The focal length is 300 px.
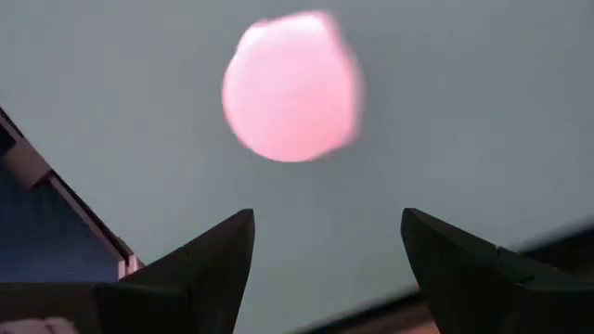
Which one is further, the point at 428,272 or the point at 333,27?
the point at 333,27

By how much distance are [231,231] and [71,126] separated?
6.54 inches

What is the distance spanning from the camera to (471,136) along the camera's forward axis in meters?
0.15

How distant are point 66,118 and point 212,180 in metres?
0.10

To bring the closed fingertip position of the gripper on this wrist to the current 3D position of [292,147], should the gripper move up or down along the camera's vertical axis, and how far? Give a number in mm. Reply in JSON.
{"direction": "up", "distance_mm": 24}

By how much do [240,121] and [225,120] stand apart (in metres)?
0.09

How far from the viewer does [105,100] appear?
17.8 cm

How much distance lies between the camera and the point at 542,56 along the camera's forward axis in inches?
5.44

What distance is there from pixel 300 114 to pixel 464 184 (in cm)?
12.0

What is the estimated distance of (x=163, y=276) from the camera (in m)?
0.06

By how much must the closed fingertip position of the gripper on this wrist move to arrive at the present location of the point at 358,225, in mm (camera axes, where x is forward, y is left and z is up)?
(69, -25, -16)

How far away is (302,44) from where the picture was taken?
82mm

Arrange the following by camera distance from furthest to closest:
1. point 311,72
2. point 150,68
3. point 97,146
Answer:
point 97,146 > point 150,68 > point 311,72

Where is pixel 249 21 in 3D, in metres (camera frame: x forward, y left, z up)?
(0.153, 0.025, 0.075)

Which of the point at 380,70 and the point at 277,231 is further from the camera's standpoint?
the point at 277,231

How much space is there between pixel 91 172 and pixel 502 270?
223 millimetres

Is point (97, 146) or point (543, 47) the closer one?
point (543, 47)

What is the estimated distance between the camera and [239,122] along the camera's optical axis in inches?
3.44

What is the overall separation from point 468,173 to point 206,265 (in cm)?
14.6

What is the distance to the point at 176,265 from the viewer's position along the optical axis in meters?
0.06

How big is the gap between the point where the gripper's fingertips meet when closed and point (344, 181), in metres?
0.07

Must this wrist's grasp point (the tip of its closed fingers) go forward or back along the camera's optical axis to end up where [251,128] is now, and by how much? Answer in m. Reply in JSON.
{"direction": "back", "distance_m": 0.022}

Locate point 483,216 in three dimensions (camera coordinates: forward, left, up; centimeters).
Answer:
(16.5, -10.2, -2.7)

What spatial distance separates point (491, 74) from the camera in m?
0.14

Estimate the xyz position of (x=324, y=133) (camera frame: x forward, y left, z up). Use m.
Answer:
(0.085, -0.007, 0.010)

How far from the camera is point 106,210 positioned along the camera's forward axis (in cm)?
20.3

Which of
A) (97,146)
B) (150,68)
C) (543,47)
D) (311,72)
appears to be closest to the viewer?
(311,72)
